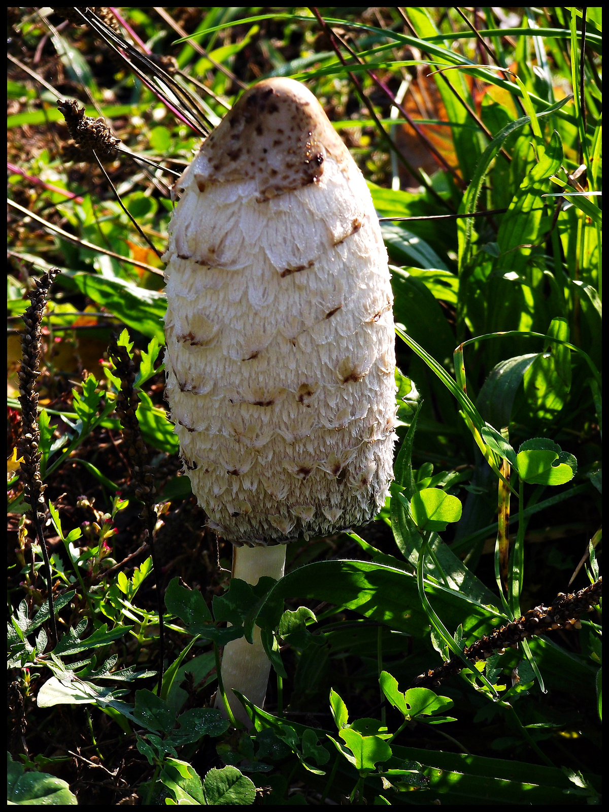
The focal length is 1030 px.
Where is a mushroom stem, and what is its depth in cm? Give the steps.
Pixel: (244, 653)
Endpoints: (238, 719), (261, 547)
Span in the image = sqrt((261 - 238)^2 + (719 - 547)^2) = 174 px
True span ≈ 5.4 cm
Distance from the camera = focal length * true span / span in the image = 1030 * 5.4 / 174 = 32.0 cm
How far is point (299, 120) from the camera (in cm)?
25.7
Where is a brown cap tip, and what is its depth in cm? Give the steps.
Pixel: (271, 140)
Endpoints: (193, 167), (328, 122)
Span in the image = sqrt((328 - 193)^2 + (167 - 122)^2) = 142 px
True span ≈ 3.5 cm
Distance from the camera = focal length * true span / span in the image = 1030 * 3.5 / 142 = 25.4 cm
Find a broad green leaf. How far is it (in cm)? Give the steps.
Pixel: (528, 212)
Endpoints: (507, 269), (557, 132)
Span in the image = sqrt((557 - 507)^2 + (269 - 132)^2) = 146 px
True span ≈ 5.2 cm
Distance from the camera = focal length * true span / span in the image = 1030 * 5.2 / 146 = 36.7 cm
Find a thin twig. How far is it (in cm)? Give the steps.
Pixel: (139, 469)
Endpoints: (114, 337), (158, 695)
Span in the image = sqrt((158 - 114)^2 + (695 - 337)^2) = 361 px
True span ≈ 9.6 cm
Distance from the camera = focal length * true span / span in the image = 1030 * 9.6 / 361 = 27.4 cm
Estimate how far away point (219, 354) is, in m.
0.264
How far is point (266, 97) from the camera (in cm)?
25.7
